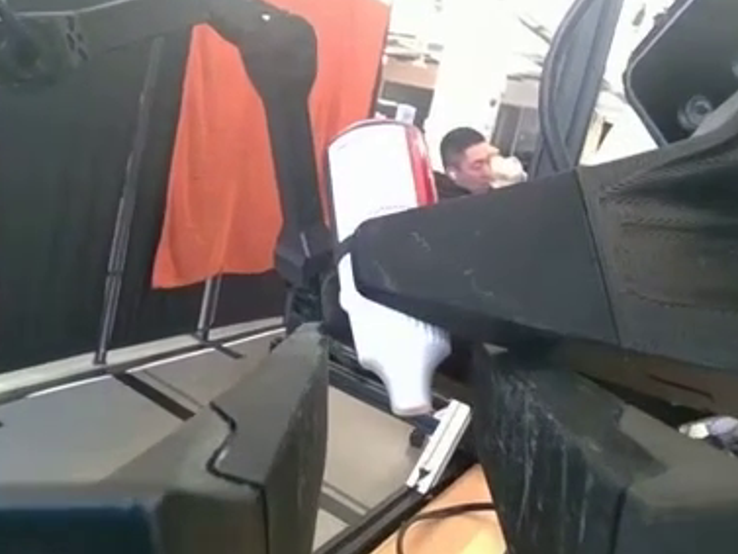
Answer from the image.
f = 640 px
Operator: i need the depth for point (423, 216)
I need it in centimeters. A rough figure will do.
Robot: 10 centimeters
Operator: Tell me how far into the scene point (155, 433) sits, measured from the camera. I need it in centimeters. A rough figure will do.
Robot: 241 centimeters
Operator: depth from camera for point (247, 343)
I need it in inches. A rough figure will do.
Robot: 141 inches
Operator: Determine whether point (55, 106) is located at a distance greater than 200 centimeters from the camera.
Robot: Yep
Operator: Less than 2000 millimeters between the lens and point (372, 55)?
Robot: Nope
